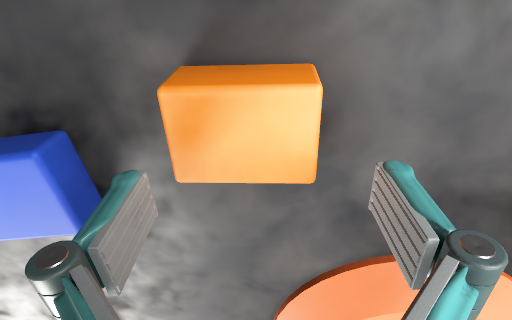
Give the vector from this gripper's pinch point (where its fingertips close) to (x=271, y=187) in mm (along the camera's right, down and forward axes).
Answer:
(8, 5, 59)

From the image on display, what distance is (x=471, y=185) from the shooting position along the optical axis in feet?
0.607

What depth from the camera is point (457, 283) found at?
0.078 meters

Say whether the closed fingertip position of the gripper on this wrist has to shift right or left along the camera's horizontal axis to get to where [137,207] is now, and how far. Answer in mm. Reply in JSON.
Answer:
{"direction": "left", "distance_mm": 49}

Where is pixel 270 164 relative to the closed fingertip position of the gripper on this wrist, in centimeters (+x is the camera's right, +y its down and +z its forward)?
(0.5, -1.0, 0.7)

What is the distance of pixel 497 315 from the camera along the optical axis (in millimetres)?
212

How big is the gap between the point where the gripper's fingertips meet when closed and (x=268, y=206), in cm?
7.0

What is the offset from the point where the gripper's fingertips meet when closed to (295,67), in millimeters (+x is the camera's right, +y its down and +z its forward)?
(16, -56, 9)

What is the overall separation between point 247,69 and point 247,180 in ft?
0.174

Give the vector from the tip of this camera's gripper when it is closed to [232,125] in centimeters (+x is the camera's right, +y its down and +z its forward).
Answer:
(-1.2, -2.7, -0.2)

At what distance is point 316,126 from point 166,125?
6.6 centimetres

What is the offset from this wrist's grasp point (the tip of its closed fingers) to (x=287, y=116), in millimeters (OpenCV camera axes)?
(11, -31, -6)

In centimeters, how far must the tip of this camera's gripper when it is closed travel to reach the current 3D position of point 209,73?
5.8

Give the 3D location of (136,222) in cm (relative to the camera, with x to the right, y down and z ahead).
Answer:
(-4.7, 2.5, 12.0)

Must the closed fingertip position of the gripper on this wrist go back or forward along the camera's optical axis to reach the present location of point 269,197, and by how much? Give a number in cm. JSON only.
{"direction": "forward", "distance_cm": 6.4}

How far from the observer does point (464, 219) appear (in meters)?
0.199

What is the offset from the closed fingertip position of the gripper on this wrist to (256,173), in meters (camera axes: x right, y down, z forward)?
(-0.002, -0.006, 0.011)

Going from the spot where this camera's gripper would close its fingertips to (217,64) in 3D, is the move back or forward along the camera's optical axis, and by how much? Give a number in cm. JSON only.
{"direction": "forward", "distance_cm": 2.0}

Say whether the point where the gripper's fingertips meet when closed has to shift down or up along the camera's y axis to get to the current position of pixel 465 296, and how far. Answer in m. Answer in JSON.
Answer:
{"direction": "down", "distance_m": 0.024}

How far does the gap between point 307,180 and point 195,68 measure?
7.7 cm
